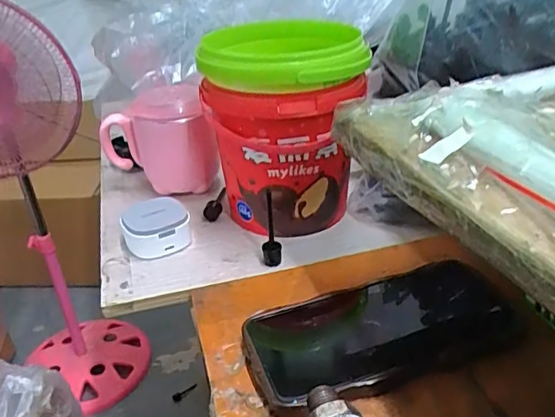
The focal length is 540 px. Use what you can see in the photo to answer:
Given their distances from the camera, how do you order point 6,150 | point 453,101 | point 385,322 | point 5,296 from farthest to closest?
point 5,296 → point 6,150 → point 385,322 → point 453,101

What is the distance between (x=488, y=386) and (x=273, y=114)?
0.729ft

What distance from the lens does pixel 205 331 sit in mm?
352

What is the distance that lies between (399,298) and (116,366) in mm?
925

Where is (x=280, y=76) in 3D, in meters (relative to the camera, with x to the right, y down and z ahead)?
(0.002, -0.091, 0.372)

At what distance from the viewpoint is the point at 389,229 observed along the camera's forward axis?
1.523 ft

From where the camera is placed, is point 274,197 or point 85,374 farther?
point 85,374

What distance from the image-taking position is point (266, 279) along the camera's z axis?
39.9cm

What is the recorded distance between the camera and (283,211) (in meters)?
0.439

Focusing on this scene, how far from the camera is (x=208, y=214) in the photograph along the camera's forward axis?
1.572ft

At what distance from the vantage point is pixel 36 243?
1125 millimetres

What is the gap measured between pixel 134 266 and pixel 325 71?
215 millimetres

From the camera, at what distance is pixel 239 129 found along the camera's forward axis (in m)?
0.408

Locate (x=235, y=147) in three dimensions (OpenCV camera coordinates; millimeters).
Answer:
(-33, -49, 427)

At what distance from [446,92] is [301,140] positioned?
0.464 feet

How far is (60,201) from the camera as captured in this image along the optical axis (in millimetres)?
1397

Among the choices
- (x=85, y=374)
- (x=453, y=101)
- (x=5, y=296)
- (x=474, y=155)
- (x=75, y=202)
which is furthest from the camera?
(x=5, y=296)

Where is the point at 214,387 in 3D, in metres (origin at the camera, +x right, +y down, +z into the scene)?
(-0.037, 0.105, 0.315)

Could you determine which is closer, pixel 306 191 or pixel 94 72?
pixel 306 191

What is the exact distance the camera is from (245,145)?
0.415 m

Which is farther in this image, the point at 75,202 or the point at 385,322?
the point at 75,202

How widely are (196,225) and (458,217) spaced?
290 millimetres

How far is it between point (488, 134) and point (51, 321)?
1.447 m
